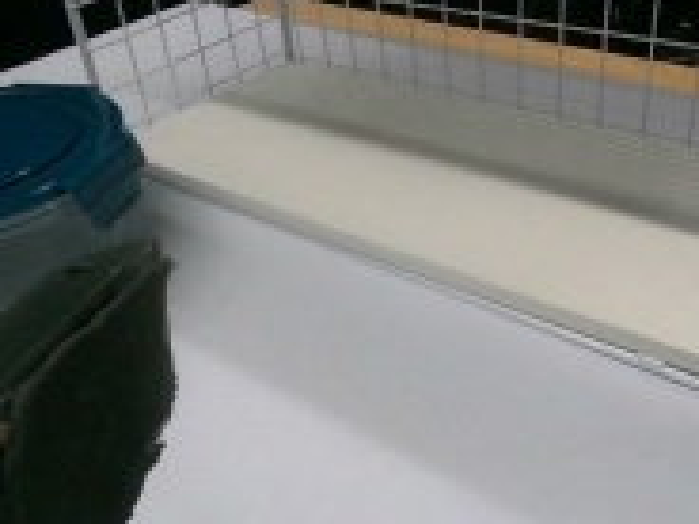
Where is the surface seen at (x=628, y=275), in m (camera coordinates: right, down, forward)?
(0.117, 0.006, 0.337)

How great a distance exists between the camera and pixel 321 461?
0.958ft

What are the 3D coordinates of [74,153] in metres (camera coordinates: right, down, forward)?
(-0.118, -0.047, 0.366)

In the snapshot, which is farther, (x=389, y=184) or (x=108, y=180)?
(x=389, y=184)

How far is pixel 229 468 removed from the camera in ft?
0.968

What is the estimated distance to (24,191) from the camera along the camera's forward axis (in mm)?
341

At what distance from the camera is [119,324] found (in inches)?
3.22

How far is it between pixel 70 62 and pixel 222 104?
215 mm

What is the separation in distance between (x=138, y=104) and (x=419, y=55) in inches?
7.97

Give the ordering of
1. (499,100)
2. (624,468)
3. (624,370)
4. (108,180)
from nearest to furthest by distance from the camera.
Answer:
1. (624,468)
2. (624,370)
3. (108,180)
4. (499,100)

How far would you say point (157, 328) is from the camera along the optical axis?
0.091 m

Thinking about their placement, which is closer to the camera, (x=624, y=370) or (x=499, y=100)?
(x=624, y=370)

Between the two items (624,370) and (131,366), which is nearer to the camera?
(131,366)

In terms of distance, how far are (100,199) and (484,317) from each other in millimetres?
170

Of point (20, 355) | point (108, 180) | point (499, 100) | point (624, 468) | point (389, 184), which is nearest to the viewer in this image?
point (20, 355)

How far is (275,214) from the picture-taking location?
0.420m

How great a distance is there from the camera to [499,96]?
51.8cm

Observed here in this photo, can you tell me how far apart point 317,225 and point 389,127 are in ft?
0.341

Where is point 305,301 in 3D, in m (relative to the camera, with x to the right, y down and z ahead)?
(-0.019, 0.018, 0.372)

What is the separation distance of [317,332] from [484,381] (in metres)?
0.077

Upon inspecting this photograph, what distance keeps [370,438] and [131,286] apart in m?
0.223

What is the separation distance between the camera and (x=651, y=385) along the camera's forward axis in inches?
11.93

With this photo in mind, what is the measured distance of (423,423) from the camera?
0.300 meters
